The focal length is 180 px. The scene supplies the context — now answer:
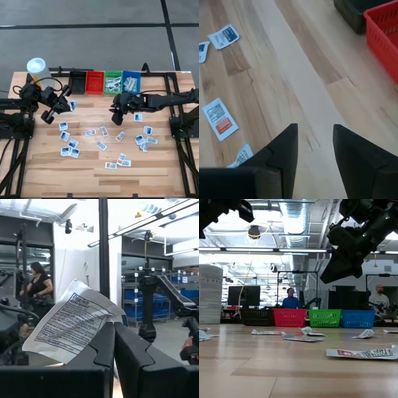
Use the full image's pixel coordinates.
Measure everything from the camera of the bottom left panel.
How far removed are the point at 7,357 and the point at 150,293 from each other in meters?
0.677

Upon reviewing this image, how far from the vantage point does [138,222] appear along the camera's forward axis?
3.632 m

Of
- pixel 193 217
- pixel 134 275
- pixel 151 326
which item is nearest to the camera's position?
pixel 151 326

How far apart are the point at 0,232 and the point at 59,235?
1.365 meters

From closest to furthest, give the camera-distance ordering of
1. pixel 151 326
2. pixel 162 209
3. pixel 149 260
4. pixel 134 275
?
1. pixel 151 326
2. pixel 162 209
3. pixel 134 275
4. pixel 149 260

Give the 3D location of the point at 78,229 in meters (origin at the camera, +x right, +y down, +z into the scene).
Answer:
(-0.546, -1.822, 4.710)

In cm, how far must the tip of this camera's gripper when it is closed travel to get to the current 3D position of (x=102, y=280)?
64.6

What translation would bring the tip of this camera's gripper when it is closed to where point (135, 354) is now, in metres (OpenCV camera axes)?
(0.004, 0.001, -0.043)

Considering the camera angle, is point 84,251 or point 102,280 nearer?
point 102,280

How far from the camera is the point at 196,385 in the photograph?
0.118 feet

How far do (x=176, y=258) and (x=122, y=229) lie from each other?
9.210 ft

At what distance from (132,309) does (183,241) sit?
2772 mm

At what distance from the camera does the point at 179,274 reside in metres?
5.335

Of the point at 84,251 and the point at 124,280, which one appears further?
the point at 124,280

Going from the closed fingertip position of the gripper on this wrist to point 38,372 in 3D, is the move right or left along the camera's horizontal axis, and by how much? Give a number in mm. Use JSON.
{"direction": "left", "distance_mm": 21}

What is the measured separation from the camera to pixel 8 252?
4289mm

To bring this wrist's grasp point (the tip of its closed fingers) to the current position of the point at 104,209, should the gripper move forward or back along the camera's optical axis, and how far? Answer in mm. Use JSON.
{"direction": "forward", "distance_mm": 614}

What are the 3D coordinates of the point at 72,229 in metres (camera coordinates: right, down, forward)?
(-0.701, -1.809, 4.674)

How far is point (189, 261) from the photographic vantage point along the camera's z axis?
544.7 cm

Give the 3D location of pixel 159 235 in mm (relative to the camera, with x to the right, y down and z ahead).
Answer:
(1829, -1913, 5431)

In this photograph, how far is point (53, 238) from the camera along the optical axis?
4.610m

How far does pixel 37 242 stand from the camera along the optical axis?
4565mm

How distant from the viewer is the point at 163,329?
179.85 inches

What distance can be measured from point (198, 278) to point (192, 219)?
1.719 metres

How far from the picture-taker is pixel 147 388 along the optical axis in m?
0.055

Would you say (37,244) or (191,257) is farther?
(191,257)

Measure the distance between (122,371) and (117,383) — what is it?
0.653 meters
